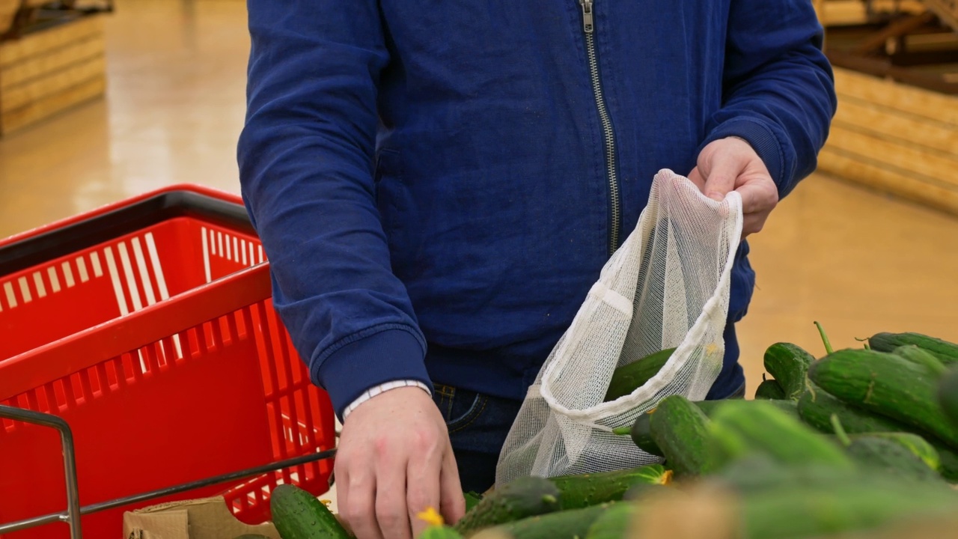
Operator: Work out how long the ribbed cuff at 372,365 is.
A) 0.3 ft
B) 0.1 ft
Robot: A
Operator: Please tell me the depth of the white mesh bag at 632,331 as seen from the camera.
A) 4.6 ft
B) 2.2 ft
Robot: A
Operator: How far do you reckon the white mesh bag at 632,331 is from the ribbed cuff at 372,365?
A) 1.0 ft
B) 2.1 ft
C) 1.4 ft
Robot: A
